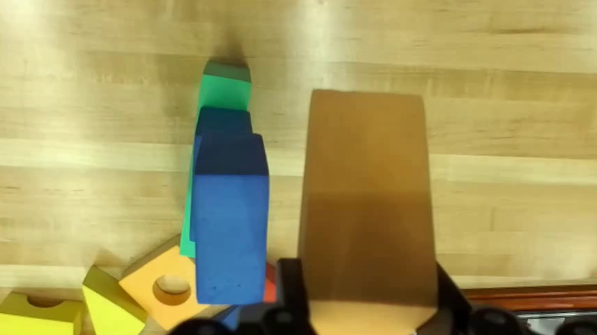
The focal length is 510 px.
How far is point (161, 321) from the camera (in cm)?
51.5
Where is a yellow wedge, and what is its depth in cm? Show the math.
Position in the image: (115, 316)
Edge pixels: (91, 320), (139, 304)
Apparent span = sqrt((139 - 91)^2 + (320 - 304)^2) = 51 px
Physical span: about 4.8 cm
Depth = focal length * physical span / apparent span = 510 * 4.8 / 51 = 48.0 cm
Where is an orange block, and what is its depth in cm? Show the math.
Position in the image: (368, 169)
Edge pixels: (299, 226), (432, 214)
Apparent span = sqrt((432 - 299)^2 + (226 - 214)^2) = 134 px
Physical span: about 4.1 cm
Depth = focal length * physical span / apparent span = 510 * 4.1 / 134 = 15.6 cm
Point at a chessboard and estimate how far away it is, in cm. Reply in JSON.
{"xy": [586, 294], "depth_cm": 54.5}
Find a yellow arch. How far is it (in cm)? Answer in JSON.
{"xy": [38, 327], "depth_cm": 49.2}
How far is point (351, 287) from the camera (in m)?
0.149
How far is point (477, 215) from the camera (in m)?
0.508
